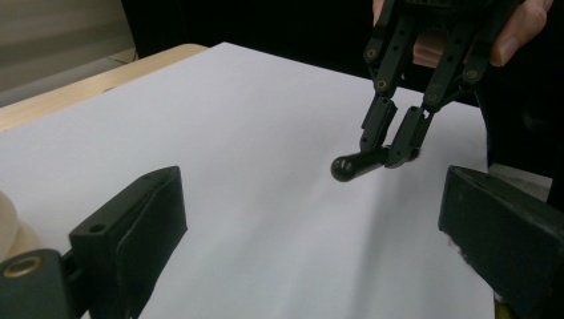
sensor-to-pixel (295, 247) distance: 23 cm
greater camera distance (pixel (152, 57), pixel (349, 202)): pixel (152, 57)
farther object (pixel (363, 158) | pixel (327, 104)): pixel (327, 104)
